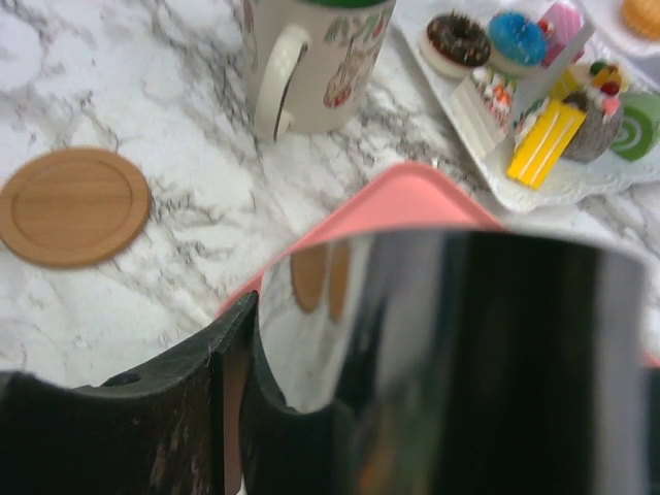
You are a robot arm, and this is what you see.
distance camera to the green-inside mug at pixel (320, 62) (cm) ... 26.4
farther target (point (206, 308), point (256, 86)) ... point (256, 86)
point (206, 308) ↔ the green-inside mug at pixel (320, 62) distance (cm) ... 17.5
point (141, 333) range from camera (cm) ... 24.1
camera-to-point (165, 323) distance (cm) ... 24.6
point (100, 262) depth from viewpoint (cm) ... 25.2
